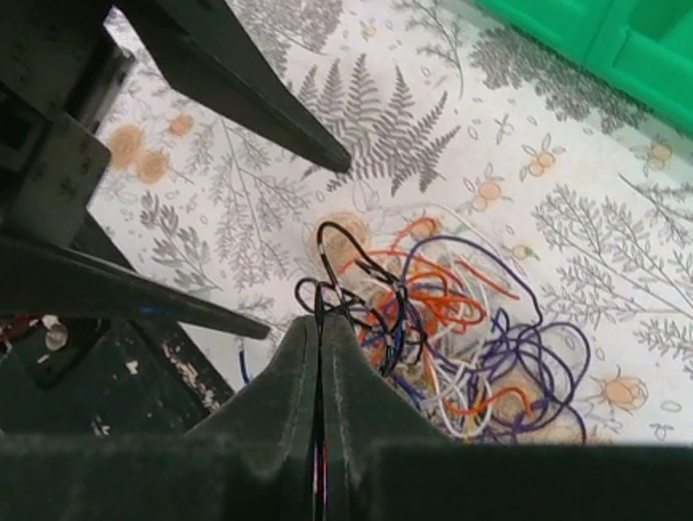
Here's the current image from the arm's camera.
Tell me how far into the scene the spot at <356, 27> sits, measured from the camera. 17.8 in.
Quick one: the spot at <198, 219> nearer the lens than the spot at <642, 93>? Nope.
How far from the camera would you say the spot at <157, 365> is? 16.8 in.
What's the distance to the spot at <221, 390> from the camera position? 16.3 in.
Relative to the camera, is the spot at <607, 253> nearer than the spot at <209, 71>? Nope.
Say how far the spot at <157, 365> is from the spot at <221, 390>. 2.0 in.
